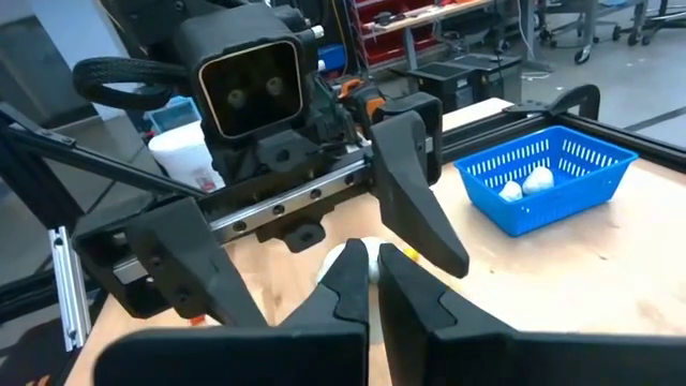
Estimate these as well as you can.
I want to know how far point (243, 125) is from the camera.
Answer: ~16.3 centimetres
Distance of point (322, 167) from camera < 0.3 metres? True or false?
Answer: True
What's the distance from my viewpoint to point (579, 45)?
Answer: ~339.5 centimetres
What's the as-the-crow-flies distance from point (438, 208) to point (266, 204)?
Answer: ~8.2 centimetres
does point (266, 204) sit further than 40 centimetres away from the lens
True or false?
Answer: False
